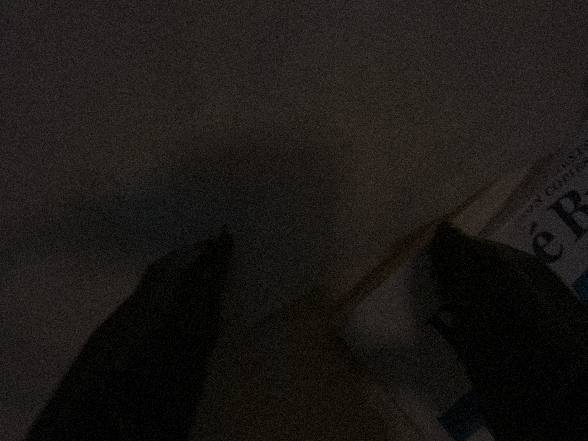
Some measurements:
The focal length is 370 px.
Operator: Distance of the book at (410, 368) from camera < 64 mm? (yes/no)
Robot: no
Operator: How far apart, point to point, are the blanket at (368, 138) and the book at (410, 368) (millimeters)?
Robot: 59
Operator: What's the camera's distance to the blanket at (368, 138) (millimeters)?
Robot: 99
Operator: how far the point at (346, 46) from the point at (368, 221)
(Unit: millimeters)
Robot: 48
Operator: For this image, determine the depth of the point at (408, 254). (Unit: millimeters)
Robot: 97
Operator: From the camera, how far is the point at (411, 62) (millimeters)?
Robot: 100
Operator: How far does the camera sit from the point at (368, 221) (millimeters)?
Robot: 101
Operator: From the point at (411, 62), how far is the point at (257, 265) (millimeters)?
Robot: 68
